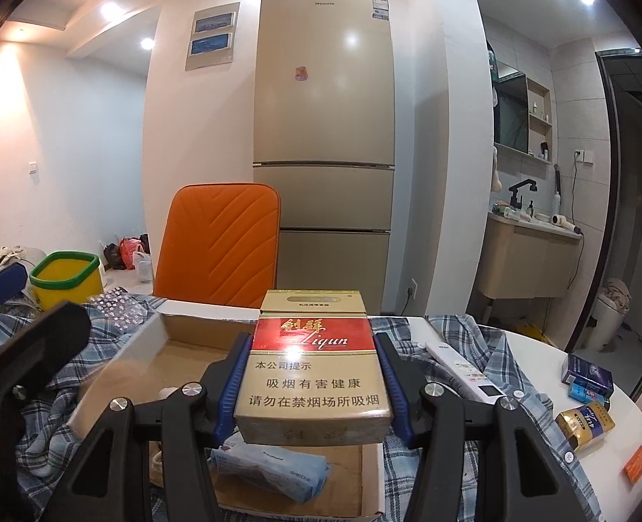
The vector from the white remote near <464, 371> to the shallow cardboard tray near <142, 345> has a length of 14 inches.
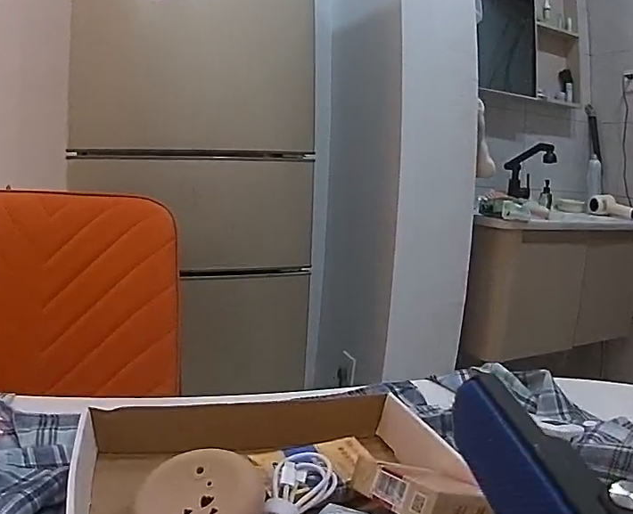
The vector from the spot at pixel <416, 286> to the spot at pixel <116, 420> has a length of 44 inches.
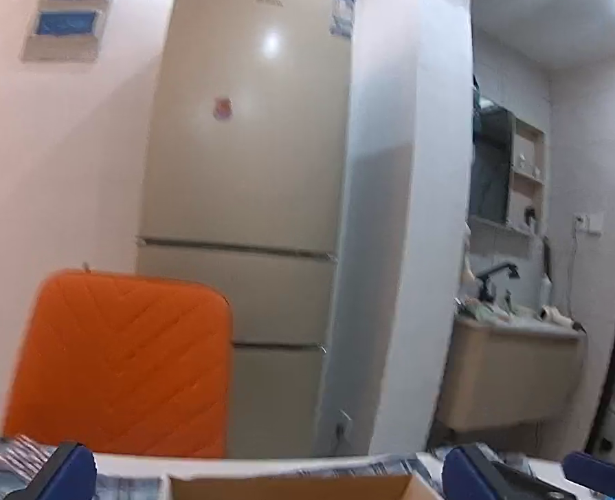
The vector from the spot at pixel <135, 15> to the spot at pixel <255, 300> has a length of 49 inches.
